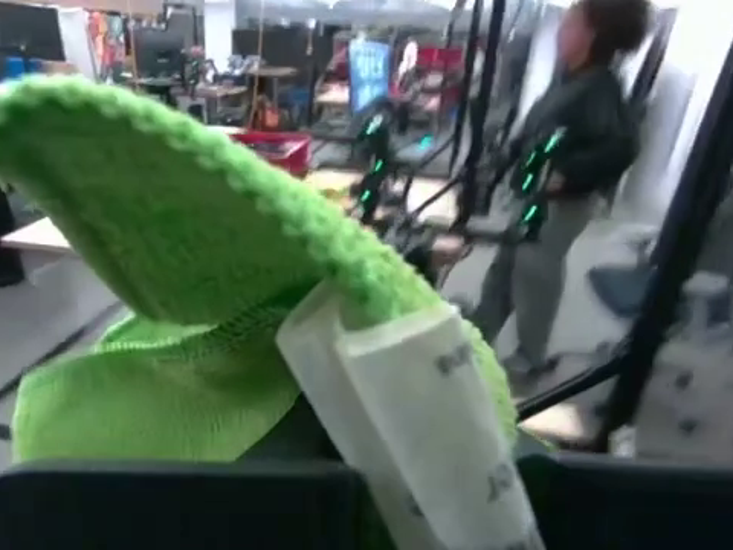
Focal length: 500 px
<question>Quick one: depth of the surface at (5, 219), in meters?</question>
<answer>2.97 meters.</answer>
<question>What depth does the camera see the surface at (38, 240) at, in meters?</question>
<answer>1.56 meters.</answer>
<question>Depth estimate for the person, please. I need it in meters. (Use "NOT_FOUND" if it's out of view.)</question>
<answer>1.92 meters.</answer>
